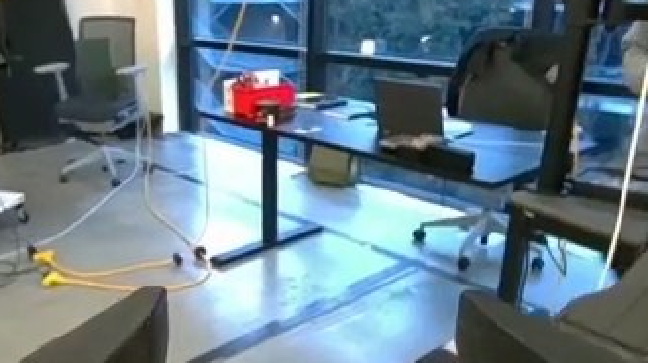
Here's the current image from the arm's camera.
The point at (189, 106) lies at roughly 5672 mm from the camera.
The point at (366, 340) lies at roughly 2655 mm from the camera.
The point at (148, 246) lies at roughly 3369 mm from the camera.
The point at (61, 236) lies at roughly 3410 mm from the camera.
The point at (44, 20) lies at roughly 4531 mm from the camera.
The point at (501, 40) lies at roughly 3560 mm from the camera.
